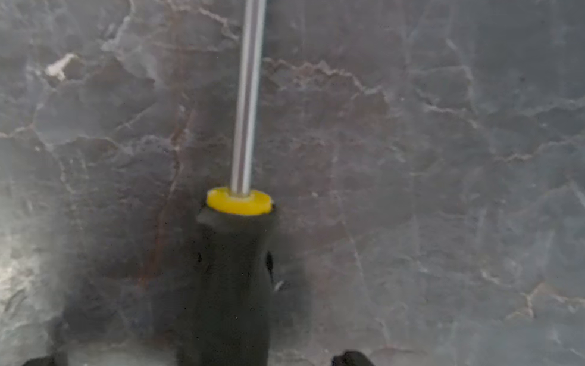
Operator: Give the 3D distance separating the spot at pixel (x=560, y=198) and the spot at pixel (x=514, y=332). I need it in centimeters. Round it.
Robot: Roughly 4 centimeters in a straight line.
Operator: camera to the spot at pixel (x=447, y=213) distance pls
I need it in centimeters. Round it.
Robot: Roughly 13 centimeters from the viewpoint.
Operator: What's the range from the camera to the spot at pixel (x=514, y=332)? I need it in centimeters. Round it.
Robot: Estimated at 15 centimeters.
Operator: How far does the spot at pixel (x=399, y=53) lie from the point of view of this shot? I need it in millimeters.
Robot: The camera is 107 millimeters from the spot at pixel (x=399, y=53).
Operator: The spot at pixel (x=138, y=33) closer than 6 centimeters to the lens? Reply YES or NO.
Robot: NO.
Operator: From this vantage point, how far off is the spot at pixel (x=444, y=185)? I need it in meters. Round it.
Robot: 0.12 meters or so.
